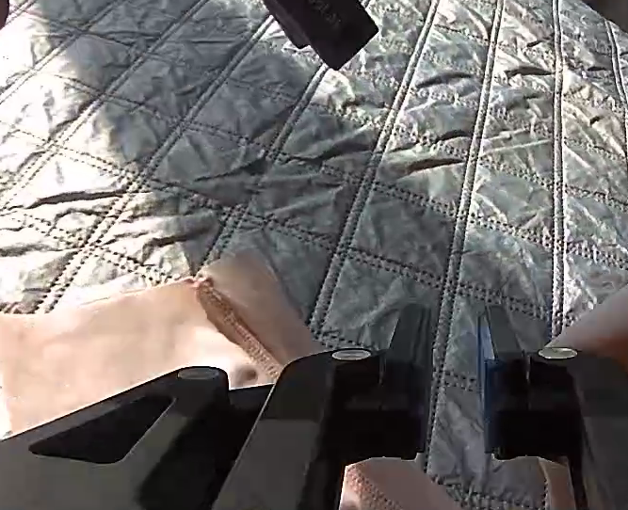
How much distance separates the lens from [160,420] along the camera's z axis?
8.3cm

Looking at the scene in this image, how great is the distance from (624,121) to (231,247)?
11.06 inches

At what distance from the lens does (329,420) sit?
0.085 meters

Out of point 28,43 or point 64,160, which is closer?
point 64,160

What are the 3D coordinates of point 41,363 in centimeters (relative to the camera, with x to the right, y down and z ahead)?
(-10.1, 4.2, 24.6)

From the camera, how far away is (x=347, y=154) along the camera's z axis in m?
0.362

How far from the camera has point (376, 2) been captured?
49.6 centimetres

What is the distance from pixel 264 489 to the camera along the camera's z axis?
6.9cm

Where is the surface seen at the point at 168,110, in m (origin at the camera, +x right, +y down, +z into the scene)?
(-0.079, -0.074, 0.363)

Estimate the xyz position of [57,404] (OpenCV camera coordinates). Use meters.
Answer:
(-0.092, 0.054, 0.236)

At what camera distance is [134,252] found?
0.291 m

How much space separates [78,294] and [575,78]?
35.4cm

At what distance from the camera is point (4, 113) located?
34.0 cm

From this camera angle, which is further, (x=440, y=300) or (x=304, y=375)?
(x=440, y=300)

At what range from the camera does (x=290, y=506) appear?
0.216 ft

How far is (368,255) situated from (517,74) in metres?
0.215

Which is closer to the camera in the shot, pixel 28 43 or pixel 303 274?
pixel 303 274

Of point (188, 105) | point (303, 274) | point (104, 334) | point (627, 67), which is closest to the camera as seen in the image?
point (104, 334)

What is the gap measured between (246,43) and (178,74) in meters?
0.060

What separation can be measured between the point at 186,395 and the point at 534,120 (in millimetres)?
372

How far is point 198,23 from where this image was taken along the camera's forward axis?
1.419 feet

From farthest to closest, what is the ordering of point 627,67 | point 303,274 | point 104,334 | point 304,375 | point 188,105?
point 627,67 → point 188,105 → point 303,274 → point 104,334 → point 304,375

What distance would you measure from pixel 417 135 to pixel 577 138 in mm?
108
